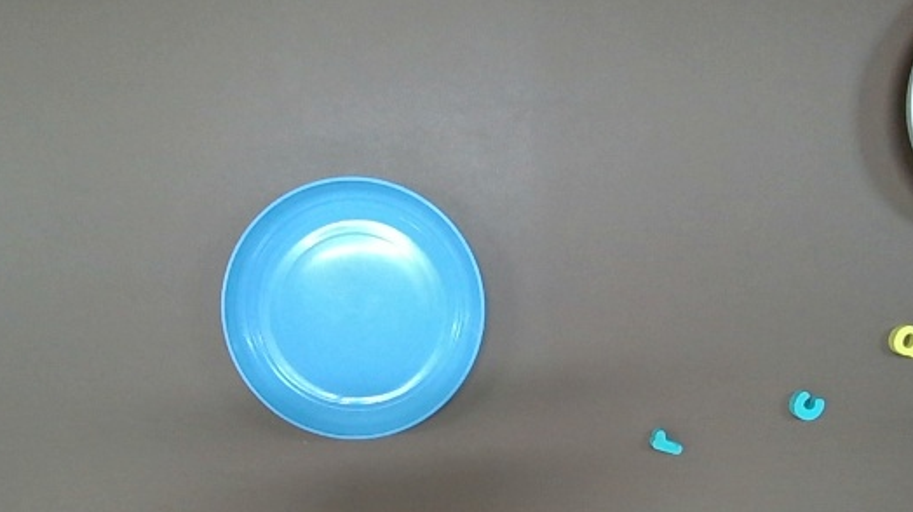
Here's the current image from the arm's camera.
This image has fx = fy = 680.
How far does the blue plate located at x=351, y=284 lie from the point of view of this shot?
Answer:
0.52m
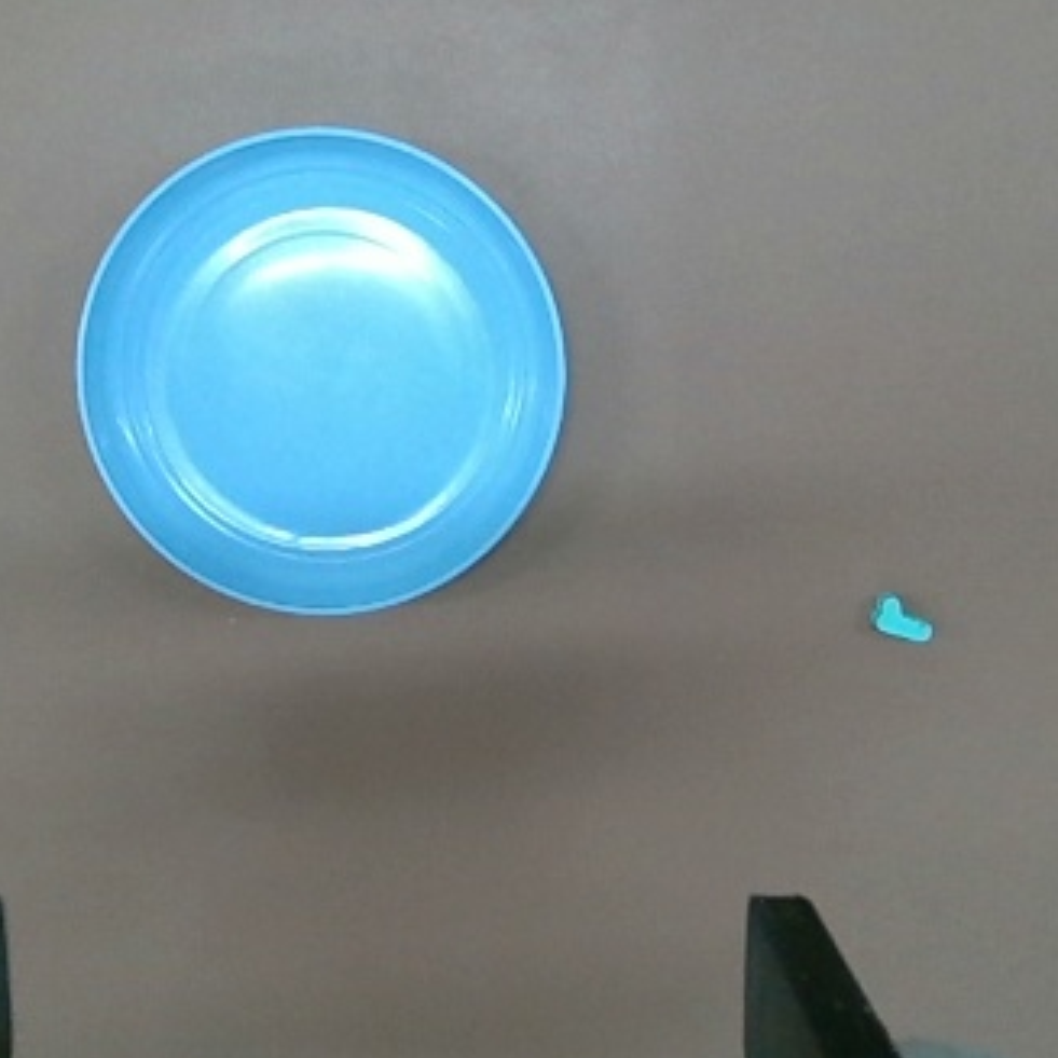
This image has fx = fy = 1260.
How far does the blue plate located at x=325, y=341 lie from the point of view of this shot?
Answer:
0.52m
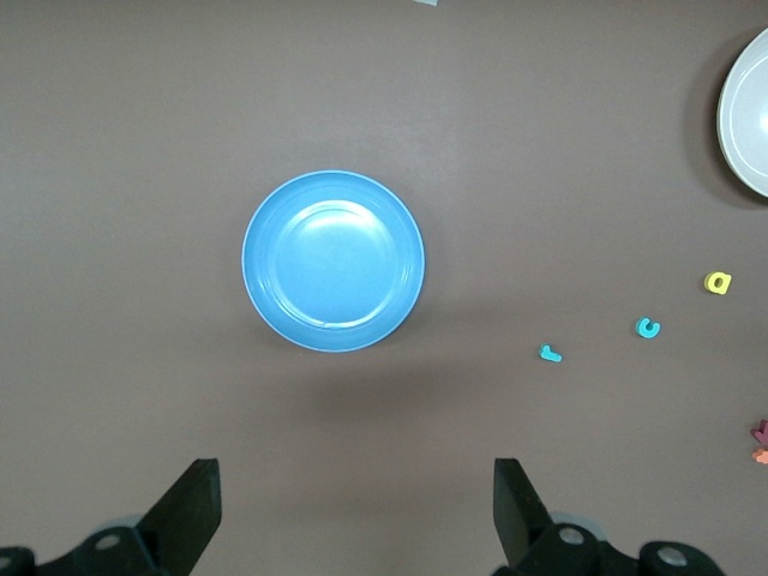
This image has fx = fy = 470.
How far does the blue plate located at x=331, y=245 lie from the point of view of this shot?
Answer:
0.52m
